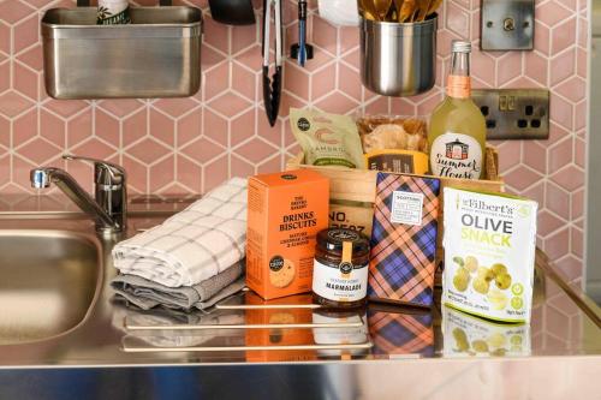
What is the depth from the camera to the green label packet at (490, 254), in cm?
174.3
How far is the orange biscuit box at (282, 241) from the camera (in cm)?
180.7
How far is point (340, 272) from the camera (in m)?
1.786
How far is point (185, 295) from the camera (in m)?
1.808
